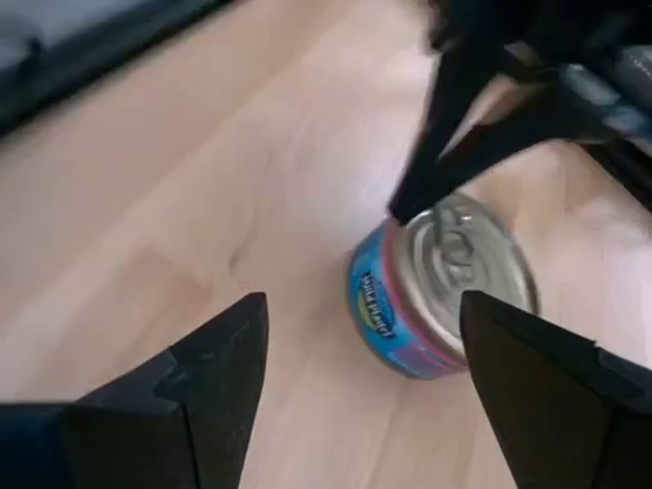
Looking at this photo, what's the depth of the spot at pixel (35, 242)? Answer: ~15.1 centimetres
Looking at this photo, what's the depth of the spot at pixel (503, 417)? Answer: ~8.8 centimetres
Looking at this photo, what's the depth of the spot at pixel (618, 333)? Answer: ~33.1 centimetres
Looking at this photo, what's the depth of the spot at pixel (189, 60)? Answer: ~22.7 centimetres
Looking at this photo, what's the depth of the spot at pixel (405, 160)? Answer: ~28.5 centimetres
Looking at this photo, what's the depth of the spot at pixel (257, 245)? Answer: ~19.8 centimetres
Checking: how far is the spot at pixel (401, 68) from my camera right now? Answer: ~33.5 centimetres
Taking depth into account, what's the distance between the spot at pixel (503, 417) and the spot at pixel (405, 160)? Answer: ~21.7 centimetres
